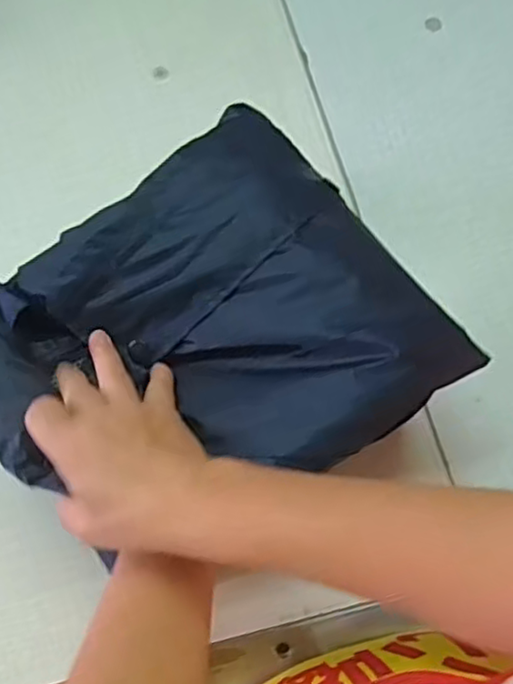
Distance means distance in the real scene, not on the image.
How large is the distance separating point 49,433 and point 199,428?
0.08 m

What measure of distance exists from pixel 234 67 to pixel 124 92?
0.317 feet

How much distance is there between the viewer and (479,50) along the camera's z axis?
2.104 ft

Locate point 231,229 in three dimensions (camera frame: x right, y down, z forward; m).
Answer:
(-0.017, -0.066, 0.423)

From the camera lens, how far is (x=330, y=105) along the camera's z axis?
0.61 metres

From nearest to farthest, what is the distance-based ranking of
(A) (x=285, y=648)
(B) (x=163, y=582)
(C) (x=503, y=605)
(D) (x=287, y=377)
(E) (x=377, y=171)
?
(C) (x=503, y=605) → (B) (x=163, y=582) → (D) (x=287, y=377) → (A) (x=285, y=648) → (E) (x=377, y=171)

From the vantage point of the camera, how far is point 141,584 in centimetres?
33.0

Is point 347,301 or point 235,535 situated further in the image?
point 347,301

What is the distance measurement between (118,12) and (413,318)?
1.353ft

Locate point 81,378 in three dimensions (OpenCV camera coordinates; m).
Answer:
(-0.107, 0.023, 0.396)

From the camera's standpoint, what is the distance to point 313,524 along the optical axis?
303mm

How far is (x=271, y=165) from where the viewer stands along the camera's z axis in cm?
45.1

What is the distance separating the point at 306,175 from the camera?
45.3 cm

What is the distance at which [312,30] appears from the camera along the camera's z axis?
0.64m

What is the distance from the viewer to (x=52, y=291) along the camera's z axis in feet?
1.33

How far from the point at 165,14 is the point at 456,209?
30.6cm

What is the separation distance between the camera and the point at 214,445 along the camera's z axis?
364mm

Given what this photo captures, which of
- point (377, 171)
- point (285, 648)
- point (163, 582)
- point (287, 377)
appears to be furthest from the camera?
point (377, 171)

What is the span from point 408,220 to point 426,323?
180 millimetres

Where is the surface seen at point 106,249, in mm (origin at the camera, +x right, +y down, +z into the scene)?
(-92, -54, 408)

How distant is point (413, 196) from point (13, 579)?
0.43m

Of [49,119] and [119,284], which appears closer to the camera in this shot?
[119,284]
